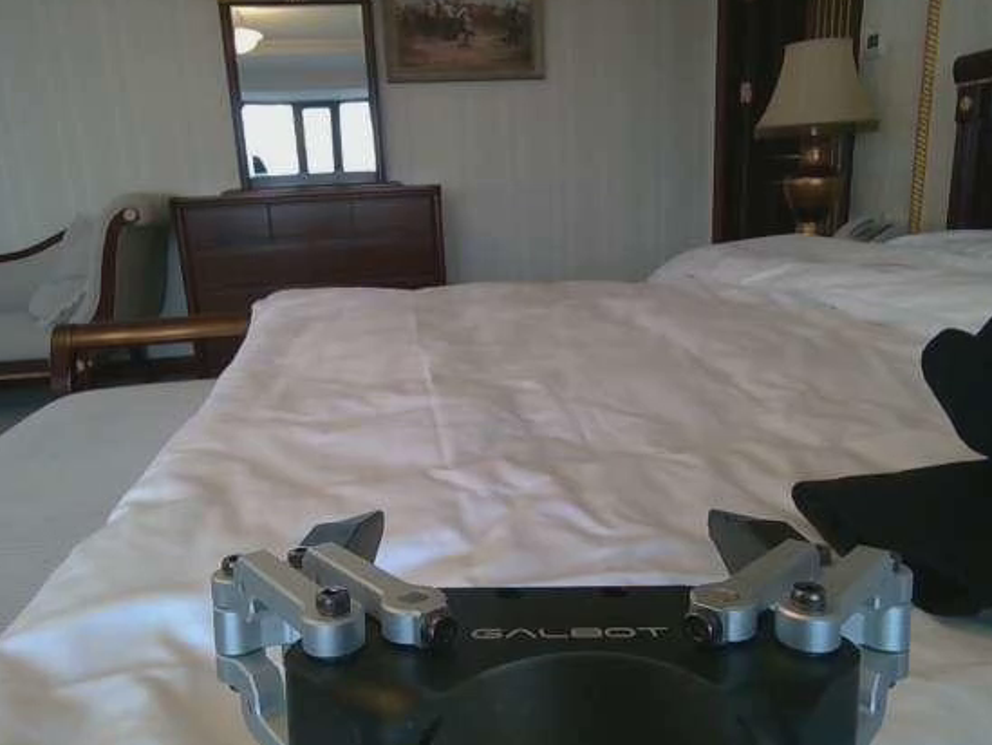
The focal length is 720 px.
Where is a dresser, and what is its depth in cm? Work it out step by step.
Position in the image: (250, 245)
Opposite edges: (180, 258), (441, 231)
Size in the image = √((441 − 180)² + (258 − 231)²) = 262 px
Actual size ≈ 113.1 cm
Distance = focal length × actual size / size in the image = 720 × 113.1 / 262 = 310.8 cm
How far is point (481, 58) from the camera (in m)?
3.569
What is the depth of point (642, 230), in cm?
395.3
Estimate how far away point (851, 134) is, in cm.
276.4
